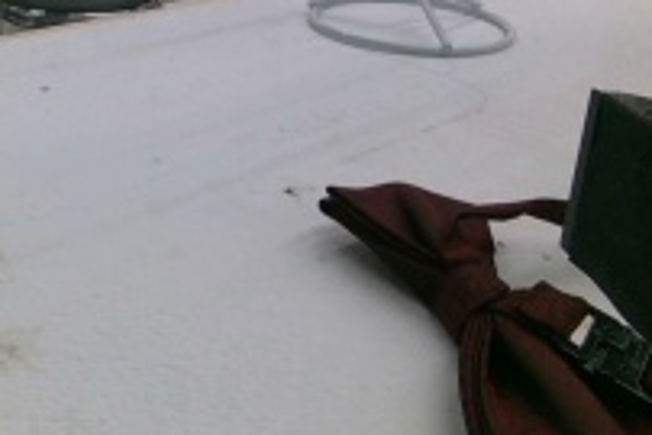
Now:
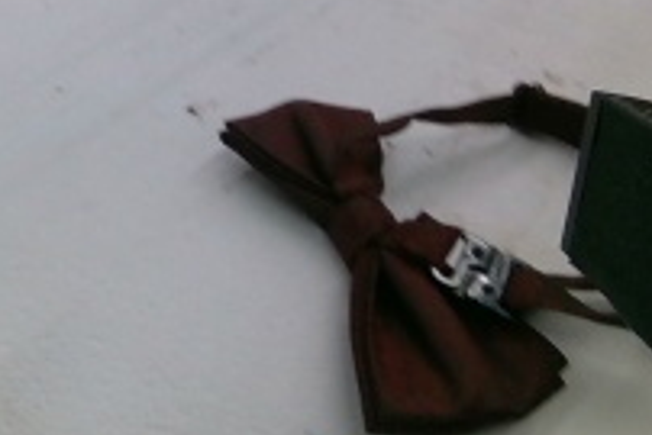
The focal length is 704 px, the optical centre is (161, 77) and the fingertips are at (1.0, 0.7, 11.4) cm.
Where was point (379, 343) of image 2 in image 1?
[495, 405]
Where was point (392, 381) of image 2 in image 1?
out of view
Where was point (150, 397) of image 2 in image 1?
[226, 432]
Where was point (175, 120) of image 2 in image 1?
[272, 197]
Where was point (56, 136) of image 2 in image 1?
[150, 196]
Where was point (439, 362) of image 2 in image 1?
[568, 429]
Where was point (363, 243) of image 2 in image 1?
[474, 308]
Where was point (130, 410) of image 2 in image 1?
out of view
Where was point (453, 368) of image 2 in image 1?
out of view
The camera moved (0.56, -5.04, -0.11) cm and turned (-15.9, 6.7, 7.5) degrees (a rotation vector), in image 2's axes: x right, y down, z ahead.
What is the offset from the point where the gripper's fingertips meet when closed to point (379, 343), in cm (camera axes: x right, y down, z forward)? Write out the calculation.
Same point in image 1: (495, 405)
Lens distortion: small
Without the rotation = (495, 405) rotated by (15.9, -6.7, -7.5) degrees = (402, 146)
Shift in y = 146 - 343 = -197 px
Pixels from centre = 146 - 77 = 69 px
Depth = (focal length * move down - pixels from centre * move ahead) / shift = (704 * (-5.04) - 69 * (-0.11)) / (-197) = (-3548.16 - (-7.59)) / (-197) = -3540.57 / (-197) = 18.0 cm
Right of the camera = (x - centre x) * depth / focal length = (379 - 161) * 18.0 / 704 = 5.6 cm
Down from the camera = (y - centre y) * depth / focal length = (343 - 77) * 18.0 / 704 = 6.8 cm
From the fingertips = (right, down, depth) - fingertips = (5.6, 6.8, 18.0) - (1.0, 0.7, 11.4) = (4.6, 6.1, 6.6) cm
Between the fingers? no
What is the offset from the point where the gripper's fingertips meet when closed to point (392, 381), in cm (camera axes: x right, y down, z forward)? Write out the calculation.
Same point in image 1: out of view, so can't triangulate
Depth: about 16.9 cm
Right of the camera = (x - centre x) * depth / focal length = (392 - 161) * 16.9 / 704 = 5.5 cm
Down from the camera = (y - centre y) * depth / focal length = (381 - 77) * 16.9 / 704 = 7.3 cm
From the fingertips = (right, down, depth) - fingertips = (5.5, 7.3, 16.9) - (1.0, 0.7, 11.4) = (4.5, 6.6, 5.5) cm
Between the fingers? no
